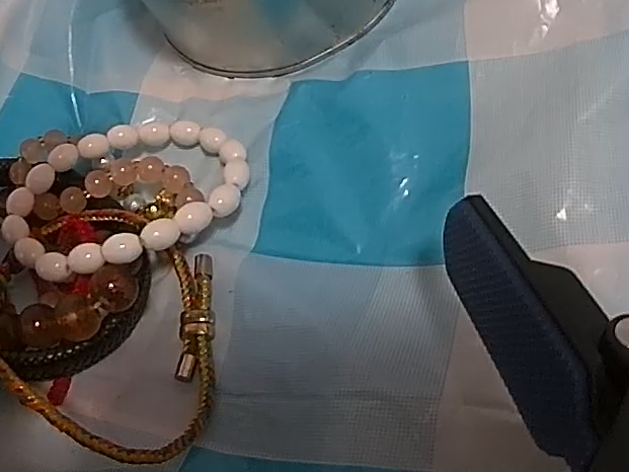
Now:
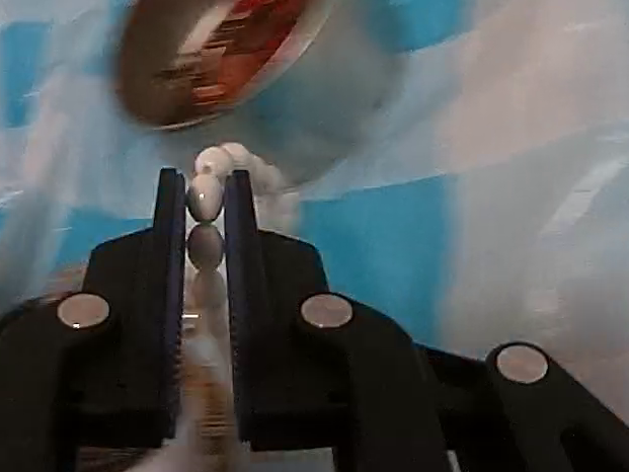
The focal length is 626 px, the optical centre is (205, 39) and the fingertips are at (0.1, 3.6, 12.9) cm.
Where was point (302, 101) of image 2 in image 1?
out of view
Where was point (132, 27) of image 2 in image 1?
out of view
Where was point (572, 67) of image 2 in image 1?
out of view
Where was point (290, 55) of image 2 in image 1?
out of view
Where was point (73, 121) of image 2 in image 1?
out of view
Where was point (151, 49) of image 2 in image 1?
out of view
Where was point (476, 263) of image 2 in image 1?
[494, 147]
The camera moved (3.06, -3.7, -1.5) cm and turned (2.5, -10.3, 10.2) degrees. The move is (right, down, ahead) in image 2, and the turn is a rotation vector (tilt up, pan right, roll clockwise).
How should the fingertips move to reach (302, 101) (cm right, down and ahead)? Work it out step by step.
Match in image 1: out of view, so can't triangulate
Depth ≈ 17.2 cm
Right of the camera = (x - centre x) · depth / focal length = (302 - 205) · 17.2 / 626 = 2.7 cm
Down from the camera = (y - centre y) · depth / focal length = (101 - 39) · 17.2 / 626 = 1.7 cm
Offset = (right, down, depth) - fingertips = (2.7, 1.7, 17.2) - (0.1, 3.6, 12.9) = (2.6, -1.9, 4.3) cm
If I closed now, would that point be between the fingertips? no
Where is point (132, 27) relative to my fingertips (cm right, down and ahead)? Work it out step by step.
Match in image 1: out of view, so can't triangulate
Depth ≈ 23.5 cm
Right of the camera = (x - centre x) · depth / focal length = (132 - 205) · 23.5 / 626 = -2.7 cm
Down from the camera = (y - centre y) · depth / focal length = (27 - 39) · 23.5 / 626 = -0.5 cm
Offset = (right, down, depth) - fingertips = (-2.7, -0.5, 23.5) - (0.1, 3.6, 12.9) = (-2.8, -4.1, 10.6) cm
If I closed now, would that point be between the fingertips? no
